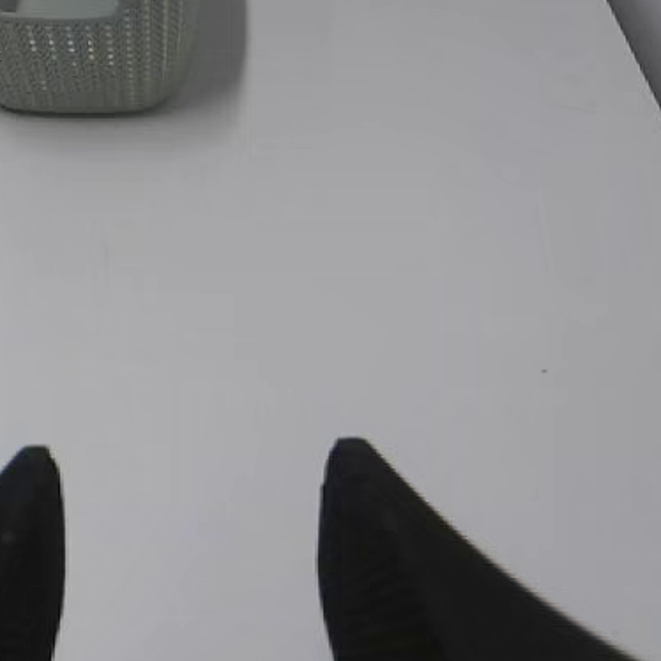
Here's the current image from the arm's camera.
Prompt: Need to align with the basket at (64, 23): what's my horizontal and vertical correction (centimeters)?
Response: 6.1 cm to the left; 3.0 cm up

